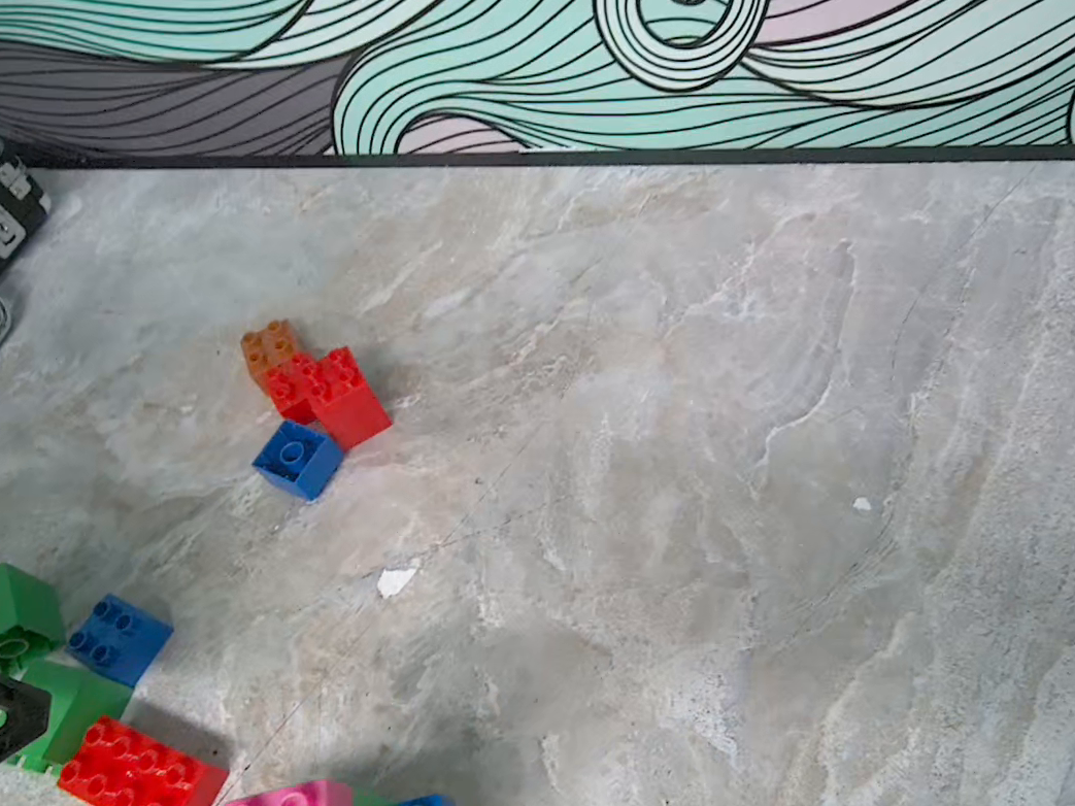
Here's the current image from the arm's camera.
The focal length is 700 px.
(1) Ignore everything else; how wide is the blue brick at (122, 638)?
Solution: 3.7 centimeters
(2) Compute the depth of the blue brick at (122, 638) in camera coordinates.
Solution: 34.6 centimeters
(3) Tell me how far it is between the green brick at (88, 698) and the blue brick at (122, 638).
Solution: 3.0 centimeters
